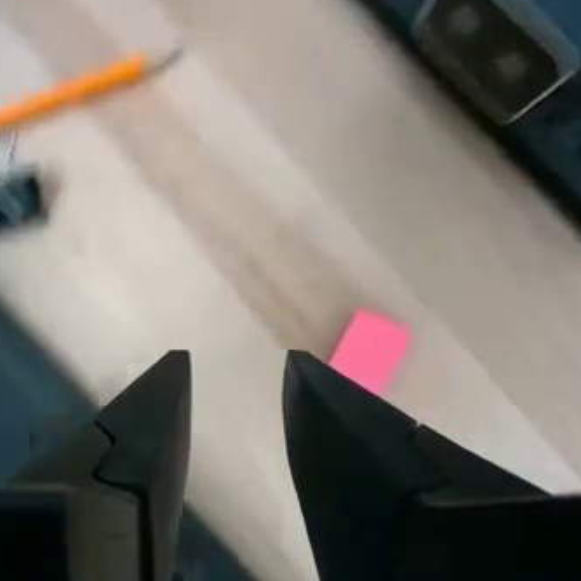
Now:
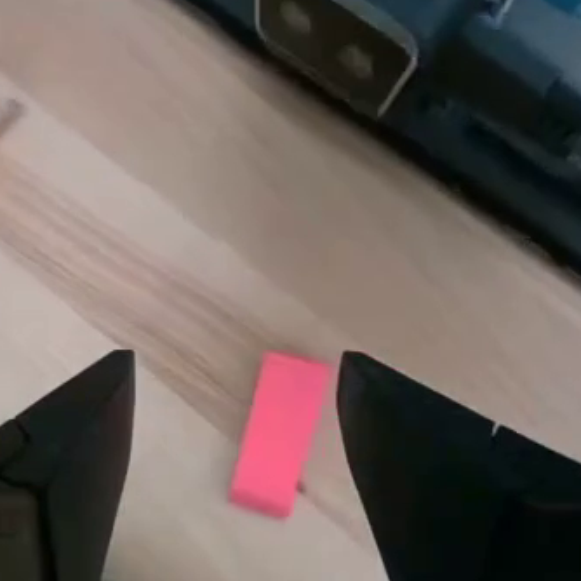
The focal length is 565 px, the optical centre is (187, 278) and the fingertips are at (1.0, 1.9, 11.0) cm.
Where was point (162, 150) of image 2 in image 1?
[301, 116]
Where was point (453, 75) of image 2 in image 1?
out of view
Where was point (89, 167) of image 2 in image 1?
[233, 118]
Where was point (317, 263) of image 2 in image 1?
[417, 240]
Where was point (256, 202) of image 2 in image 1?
[375, 178]
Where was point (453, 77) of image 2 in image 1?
out of view
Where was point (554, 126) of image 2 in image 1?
out of view
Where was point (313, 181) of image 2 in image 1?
[430, 169]
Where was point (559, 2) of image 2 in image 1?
out of view
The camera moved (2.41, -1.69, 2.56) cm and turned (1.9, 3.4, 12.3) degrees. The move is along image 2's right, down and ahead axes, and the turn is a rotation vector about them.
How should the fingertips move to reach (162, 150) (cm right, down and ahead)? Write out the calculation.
In image 1: (301, 116)
Lens distortion: small
Without the rotation = (301, 116) rotated by (-1.9, -3.4, -12.3) degrees = (232, 121)
Shift in x = 232 − 162 = 70 px
Pixels from centre = 232 − 187 = 45 px
Depth = (focal length × move right − pixels from centre × move ahead) / shift = (565 × 2.41 − 45 × 2.56) / 70 = (1361.65 − 115.2) / 70 = 1246.45 / 70 = 17.8 cm
Right of the camera = (x − centre x) × depth / focal length = (162 − 187) × 17.8 / 565 = -0.8 cm
Down from the camera = (y − centre y) × depth / focal length = (150 − 278) × 17.8 / 565 = -4.0 cm
Offset = (right, down, depth) − fingertips = (-0.8, -4.0, 17.8) − (1.0, 1.9, 11.0) = (-1.8, -5.9, 6.8) cm
Between the fingers? no
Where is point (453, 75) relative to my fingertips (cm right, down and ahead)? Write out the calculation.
In image 1: out of view, so can't triangulate
Depth ≈ 13.1 cm
Right of the camera = (x − centre x) × depth / focal length = (453 − 187) × 13.1 / 565 = 6.2 cm
Down from the camera = (y − centre y) × depth / focal length = (75 − 278) × 13.1 / 565 = -4.7 cm
Offset = (right, down, depth) − fingertips = (6.2, -4.7, 13.1) − (1.0, 1.9, 11.0) = (5.2, -6.6, 2.1) cm
Between the fingers? no
